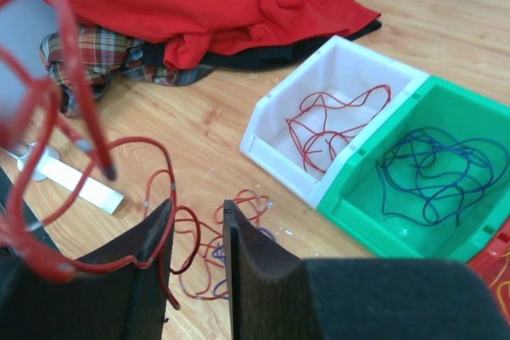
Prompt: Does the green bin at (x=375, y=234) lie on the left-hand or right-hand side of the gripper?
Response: Right.

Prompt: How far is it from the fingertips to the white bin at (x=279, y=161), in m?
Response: 0.22 m.

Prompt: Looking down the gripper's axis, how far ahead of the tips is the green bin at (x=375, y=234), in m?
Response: 0.06 m.

